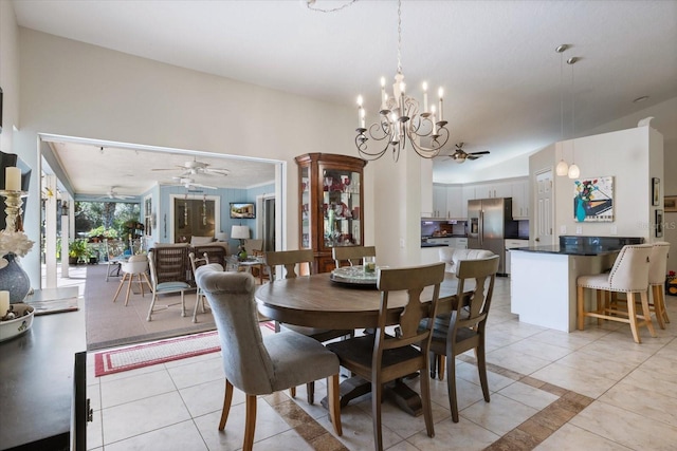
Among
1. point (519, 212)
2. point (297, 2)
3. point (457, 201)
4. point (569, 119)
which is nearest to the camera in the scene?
point (297, 2)

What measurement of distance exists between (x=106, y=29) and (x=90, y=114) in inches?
28.8

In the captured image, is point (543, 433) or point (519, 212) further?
point (519, 212)

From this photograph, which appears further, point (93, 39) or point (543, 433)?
point (93, 39)

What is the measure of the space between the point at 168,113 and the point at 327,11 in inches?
72.9

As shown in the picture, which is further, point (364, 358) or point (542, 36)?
point (542, 36)

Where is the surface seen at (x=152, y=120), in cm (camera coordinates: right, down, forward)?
(-181, -102, 334)

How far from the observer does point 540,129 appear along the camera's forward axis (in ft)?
21.0

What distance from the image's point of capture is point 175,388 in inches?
98.1

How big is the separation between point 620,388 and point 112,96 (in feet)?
15.6

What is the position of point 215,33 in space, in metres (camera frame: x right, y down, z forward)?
(-1.06, -1.66, 2.95)

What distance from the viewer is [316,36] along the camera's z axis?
307 cm

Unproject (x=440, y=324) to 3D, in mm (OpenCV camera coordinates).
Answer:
(731, 712, 2455)

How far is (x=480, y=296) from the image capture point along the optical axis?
220cm

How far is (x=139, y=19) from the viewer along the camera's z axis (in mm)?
2742

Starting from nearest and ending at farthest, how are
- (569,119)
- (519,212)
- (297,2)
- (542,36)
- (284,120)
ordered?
(297,2) < (542,36) < (284,120) < (569,119) < (519,212)

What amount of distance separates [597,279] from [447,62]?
2816 millimetres

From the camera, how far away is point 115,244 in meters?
9.70

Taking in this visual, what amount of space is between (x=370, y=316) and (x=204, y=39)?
2.83 metres

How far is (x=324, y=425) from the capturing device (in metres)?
2.04

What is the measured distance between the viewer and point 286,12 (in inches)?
107

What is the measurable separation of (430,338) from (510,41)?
304 centimetres

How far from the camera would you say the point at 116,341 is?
3410mm
